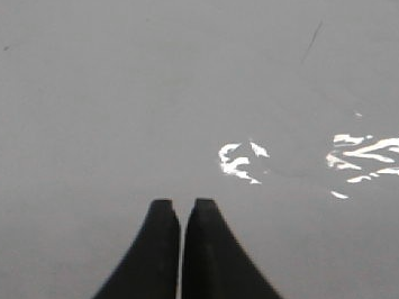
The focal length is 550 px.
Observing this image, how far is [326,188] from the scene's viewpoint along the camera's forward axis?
197 mm

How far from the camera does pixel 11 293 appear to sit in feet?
0.623

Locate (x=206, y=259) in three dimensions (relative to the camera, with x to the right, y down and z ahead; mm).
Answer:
(1, 17, 91)

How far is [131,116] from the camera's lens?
19.8 cm

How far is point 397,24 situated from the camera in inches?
8.04

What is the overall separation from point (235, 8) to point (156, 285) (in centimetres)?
14.2

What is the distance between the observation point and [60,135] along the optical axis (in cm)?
19.6

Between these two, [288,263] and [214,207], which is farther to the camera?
[288,263]

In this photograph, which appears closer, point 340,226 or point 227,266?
point 227,266

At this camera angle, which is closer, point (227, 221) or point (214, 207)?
point (214, 207)

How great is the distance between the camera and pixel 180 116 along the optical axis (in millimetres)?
198

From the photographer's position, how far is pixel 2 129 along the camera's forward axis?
0.195 meters

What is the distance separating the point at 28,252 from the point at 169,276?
0.392 feet

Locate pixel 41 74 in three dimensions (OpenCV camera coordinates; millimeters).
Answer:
(-57, -27, 198)

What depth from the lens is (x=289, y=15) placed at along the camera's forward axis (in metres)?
0.204

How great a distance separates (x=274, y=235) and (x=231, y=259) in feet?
0.350

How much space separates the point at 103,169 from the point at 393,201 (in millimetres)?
100
